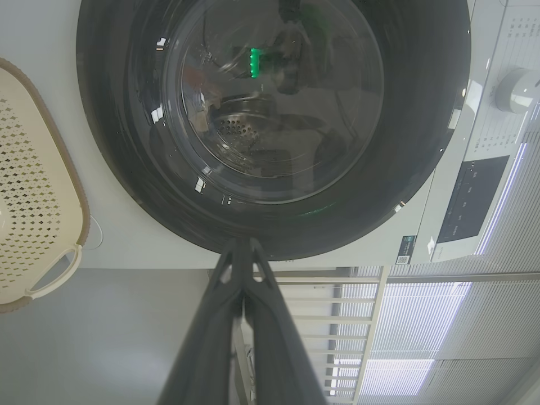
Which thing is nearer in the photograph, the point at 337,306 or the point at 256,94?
the point at 256,94

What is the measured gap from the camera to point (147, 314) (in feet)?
2.927

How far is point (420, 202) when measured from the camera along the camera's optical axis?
0.449 m

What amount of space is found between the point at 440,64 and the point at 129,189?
17.26 inches

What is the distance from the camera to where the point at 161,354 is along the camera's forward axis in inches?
37.80

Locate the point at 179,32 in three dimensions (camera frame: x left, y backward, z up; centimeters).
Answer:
(11.8, -35.7, 22.2)

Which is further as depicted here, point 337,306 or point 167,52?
point 337,306

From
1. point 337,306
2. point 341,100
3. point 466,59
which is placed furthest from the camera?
point 337,306

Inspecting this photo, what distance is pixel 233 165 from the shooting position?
1.480 ft

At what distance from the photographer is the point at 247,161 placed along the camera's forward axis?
0.449 m

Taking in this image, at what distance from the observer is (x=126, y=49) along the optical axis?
0.324 metres

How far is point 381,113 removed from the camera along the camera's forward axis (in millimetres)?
382

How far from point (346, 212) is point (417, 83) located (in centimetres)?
19.0

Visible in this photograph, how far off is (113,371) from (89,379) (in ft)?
0.329

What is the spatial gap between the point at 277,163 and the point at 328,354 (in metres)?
2.178

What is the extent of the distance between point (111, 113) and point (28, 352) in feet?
1.531

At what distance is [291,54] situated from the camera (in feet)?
1.264

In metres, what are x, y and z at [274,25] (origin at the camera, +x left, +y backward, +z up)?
(-0.006, -0.369, 0.233)

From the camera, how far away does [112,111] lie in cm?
35.5

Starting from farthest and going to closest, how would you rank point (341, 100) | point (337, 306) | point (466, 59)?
point (337, 306) → point (341, 100) → point (466, 59)

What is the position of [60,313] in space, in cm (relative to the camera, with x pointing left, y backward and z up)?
(44.1, -53.0, -23.4)

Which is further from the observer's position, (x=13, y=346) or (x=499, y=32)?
(x=13, y=346)

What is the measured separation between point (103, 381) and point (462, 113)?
3.038 feet
